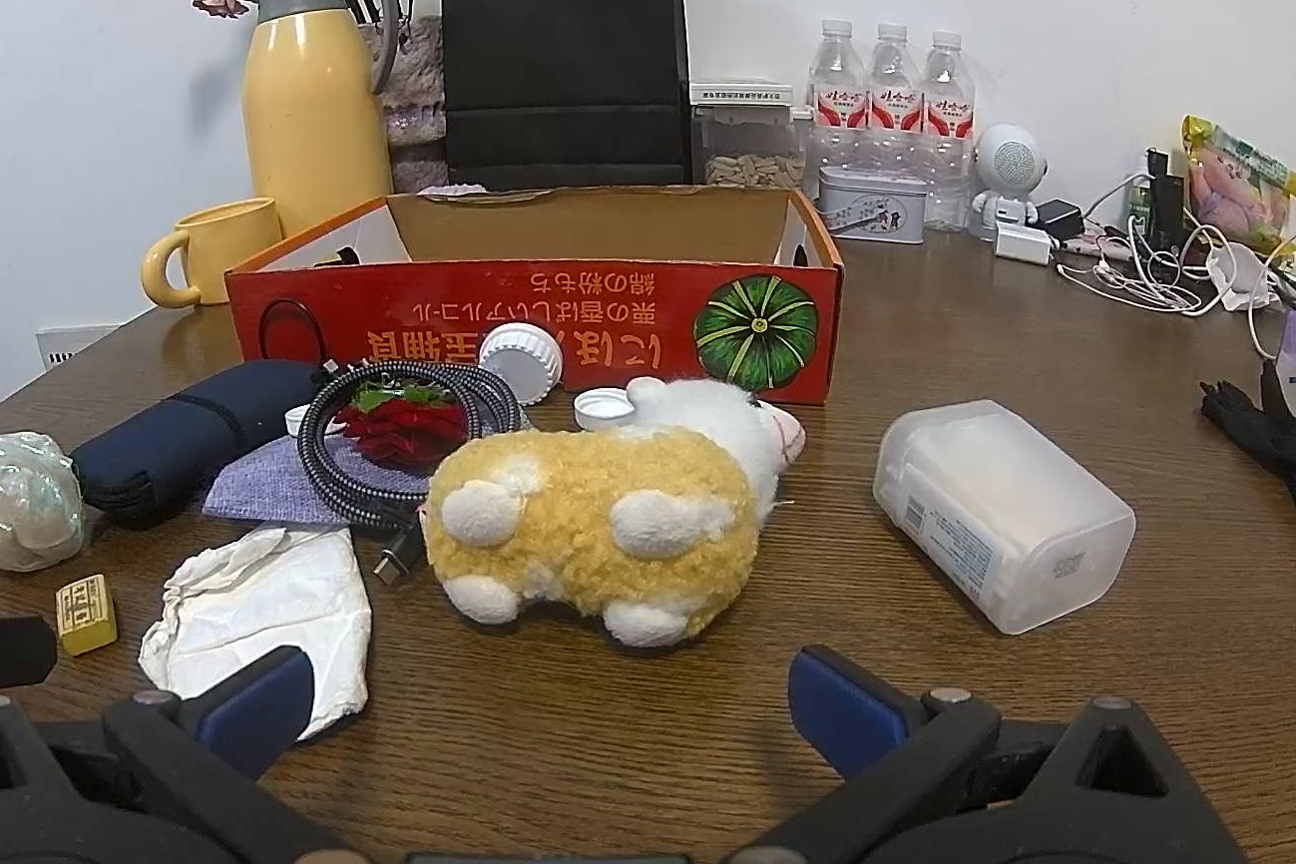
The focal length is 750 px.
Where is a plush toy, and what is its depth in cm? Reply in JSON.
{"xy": [636, 525], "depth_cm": 19.1}
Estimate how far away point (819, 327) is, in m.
0.328
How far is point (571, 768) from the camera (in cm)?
18.4
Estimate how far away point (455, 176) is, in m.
0.764
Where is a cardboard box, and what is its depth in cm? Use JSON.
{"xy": [680, 281], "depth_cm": 33.1}
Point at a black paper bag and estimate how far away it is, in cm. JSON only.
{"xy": [564, 25], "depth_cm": 65.2}
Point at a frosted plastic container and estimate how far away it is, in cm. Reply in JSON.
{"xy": [1024, 529], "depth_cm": 19.4}
